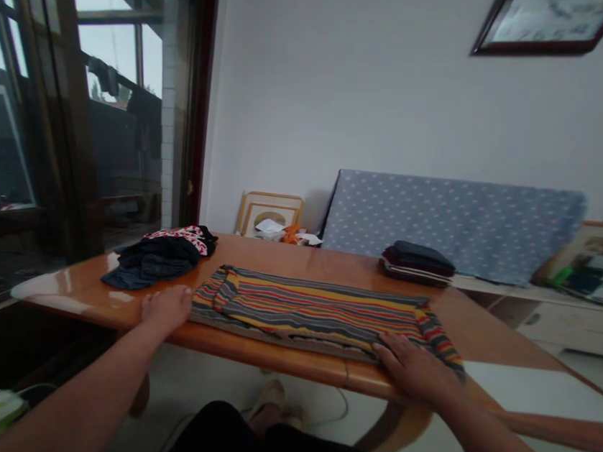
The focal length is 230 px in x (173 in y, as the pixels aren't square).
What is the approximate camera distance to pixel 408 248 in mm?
925

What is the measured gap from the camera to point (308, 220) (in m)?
1.760

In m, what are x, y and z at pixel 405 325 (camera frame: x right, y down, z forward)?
(0.227, 0.300, 0.571)

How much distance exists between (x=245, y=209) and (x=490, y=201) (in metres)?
1.520

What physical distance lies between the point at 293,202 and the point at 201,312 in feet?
4.842

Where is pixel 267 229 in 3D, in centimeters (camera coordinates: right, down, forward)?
(-25.1, 3.3, 169.2)

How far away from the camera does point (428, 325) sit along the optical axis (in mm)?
592

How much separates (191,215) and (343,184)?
1.104 m

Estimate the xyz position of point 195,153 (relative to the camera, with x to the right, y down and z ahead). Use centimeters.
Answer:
(-69.7, -64.9, 145.7)

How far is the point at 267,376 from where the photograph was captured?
34.52 inches

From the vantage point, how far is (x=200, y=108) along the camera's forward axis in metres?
1.358

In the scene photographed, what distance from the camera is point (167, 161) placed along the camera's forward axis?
148.6 cm

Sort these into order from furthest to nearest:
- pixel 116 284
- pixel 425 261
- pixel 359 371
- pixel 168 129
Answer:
pixel 168 129, pixel 425 261, pixel 116 284, pixel 359 371

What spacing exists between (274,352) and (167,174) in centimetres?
165.4

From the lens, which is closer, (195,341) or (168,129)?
(195,341)

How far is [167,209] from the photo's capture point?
1.609 m

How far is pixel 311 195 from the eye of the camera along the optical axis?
1753 millimetres

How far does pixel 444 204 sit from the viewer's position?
5.467ft

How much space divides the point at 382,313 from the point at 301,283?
212 mm

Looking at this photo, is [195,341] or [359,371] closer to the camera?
[195,341]

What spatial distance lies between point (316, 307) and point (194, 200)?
1434 millimetres

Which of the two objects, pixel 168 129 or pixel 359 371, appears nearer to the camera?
pixel 359 371

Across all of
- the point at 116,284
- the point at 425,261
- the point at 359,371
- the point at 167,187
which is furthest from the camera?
the point at 167,187
